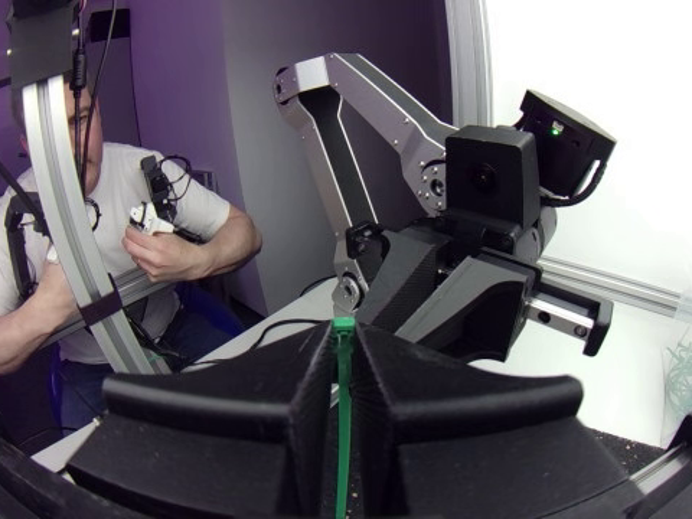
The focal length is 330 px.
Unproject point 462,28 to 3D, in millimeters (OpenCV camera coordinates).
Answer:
(229, -450, 495)

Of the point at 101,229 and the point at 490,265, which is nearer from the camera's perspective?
the point at 490,265

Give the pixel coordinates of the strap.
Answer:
[342, 418]

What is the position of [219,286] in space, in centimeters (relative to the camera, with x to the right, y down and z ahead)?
(-68.4, 15.0, 168.8)

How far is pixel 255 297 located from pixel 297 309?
1105 mm

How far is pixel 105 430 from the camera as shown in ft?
0.105

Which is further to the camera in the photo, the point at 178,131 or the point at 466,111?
the point at 178,131

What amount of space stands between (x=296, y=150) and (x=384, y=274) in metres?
1.423

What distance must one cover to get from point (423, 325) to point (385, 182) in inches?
74.54

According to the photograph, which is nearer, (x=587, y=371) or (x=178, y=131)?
(x=587, y=371)

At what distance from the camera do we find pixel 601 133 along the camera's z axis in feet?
0.478

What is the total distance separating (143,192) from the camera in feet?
1.873

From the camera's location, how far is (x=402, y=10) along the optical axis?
163.8 centimetres

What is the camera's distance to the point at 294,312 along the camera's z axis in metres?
0.582

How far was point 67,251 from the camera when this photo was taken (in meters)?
0.152

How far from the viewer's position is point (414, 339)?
118 millimetres

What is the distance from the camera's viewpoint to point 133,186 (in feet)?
1.816

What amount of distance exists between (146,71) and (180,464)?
2.290m
